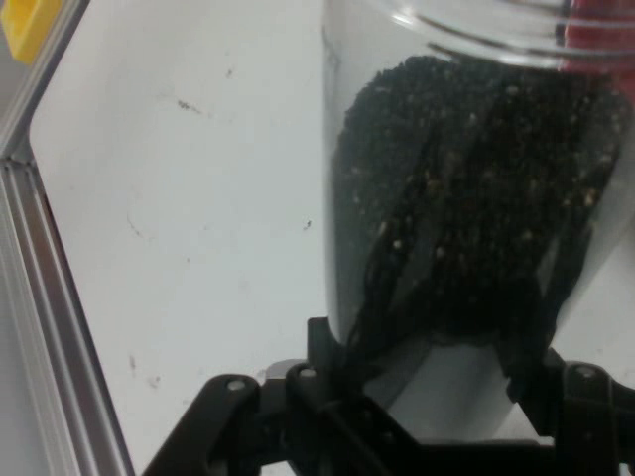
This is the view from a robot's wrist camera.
Prompt: How much distance separates the camera from the surface at (269, 117)?
Response: Approximately 0.434 m.

Prompt: Please determine how far apart the surface at (269, 117) and the surface at (34, 202) are.
Response: Approximately 0.520 m.

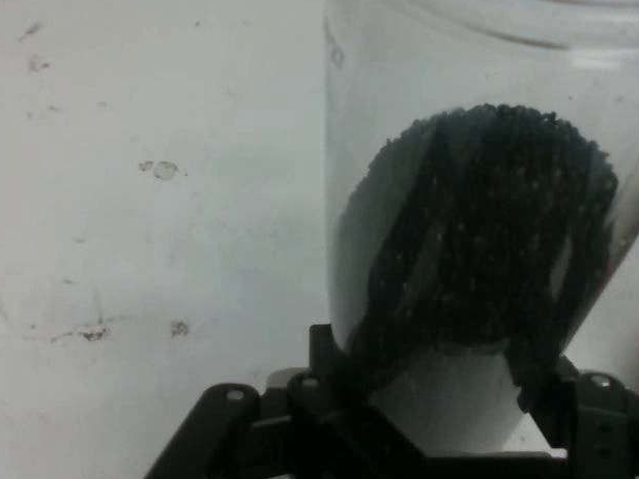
Prompt: How much distance separates the camera from the surface at (352, 84)?
Response: Approximately 0.354 m.

Prompt: Please determine how far apart the surface at (121, 58) and the surface at (232, 180) are.
Response: Approximately 0.127 m.

